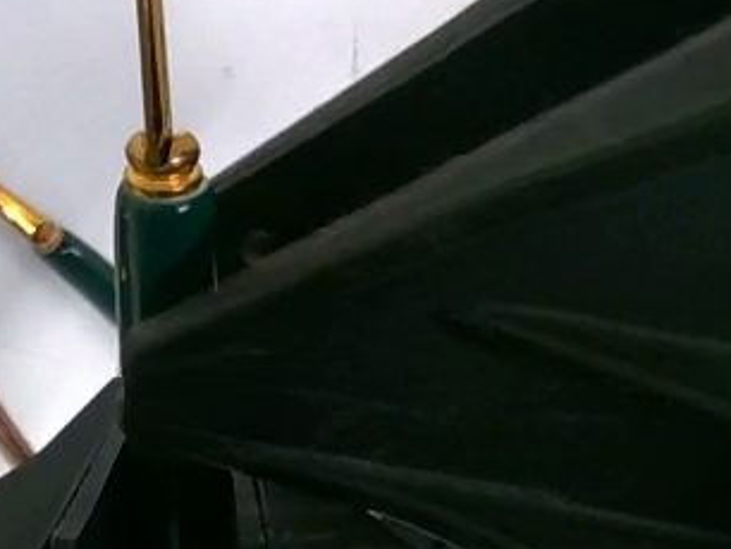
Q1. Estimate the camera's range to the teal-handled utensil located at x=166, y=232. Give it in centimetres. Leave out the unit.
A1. 9.2

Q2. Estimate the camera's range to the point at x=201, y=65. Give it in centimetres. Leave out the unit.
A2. 30.6

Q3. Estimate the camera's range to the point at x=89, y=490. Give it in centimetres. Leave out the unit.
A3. 9.6

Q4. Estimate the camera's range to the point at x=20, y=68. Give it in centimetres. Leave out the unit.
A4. 23.8

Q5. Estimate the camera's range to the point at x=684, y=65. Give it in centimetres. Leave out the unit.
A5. 7.5

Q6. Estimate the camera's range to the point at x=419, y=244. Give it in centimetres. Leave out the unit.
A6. 7.8

